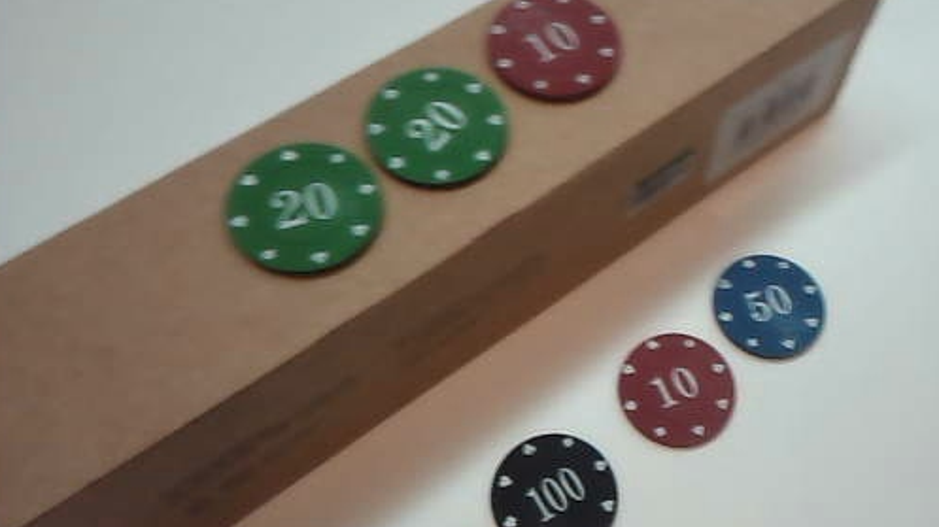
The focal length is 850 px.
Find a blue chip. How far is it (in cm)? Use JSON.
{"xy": [769, 308], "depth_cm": 29.1}
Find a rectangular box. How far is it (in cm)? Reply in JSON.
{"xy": [169, 344], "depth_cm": 20.3}
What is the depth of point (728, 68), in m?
0.250
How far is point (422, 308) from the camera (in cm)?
22.9
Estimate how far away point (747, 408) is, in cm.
27.7
